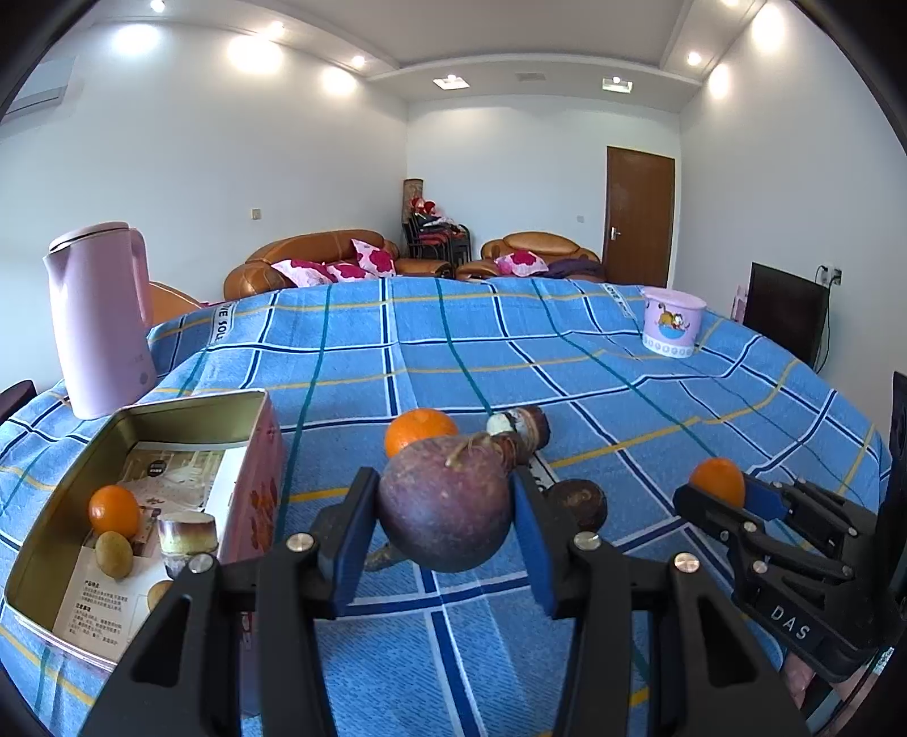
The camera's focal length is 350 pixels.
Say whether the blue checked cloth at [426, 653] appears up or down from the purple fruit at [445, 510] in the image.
Down.
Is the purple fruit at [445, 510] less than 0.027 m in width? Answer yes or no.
No.
